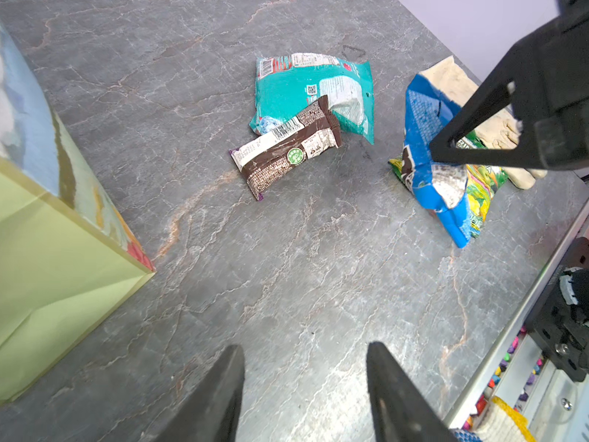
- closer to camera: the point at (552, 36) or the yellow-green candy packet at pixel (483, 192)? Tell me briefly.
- The point at (552, 36), I think.
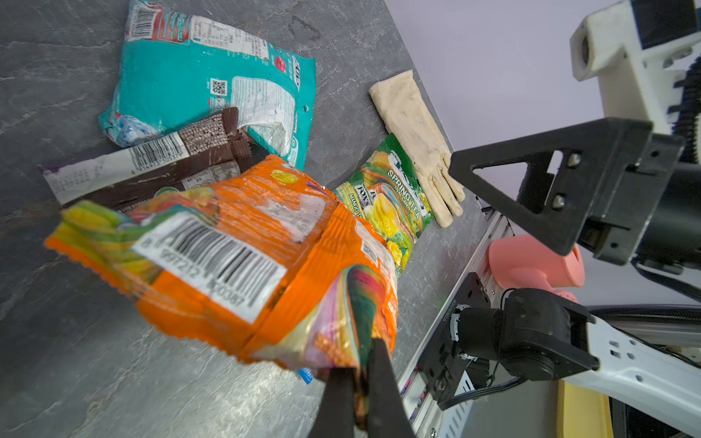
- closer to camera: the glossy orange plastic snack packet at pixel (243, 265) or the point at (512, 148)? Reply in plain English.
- The glossy orange plastic snack packet at pixel (243, 265), I think.
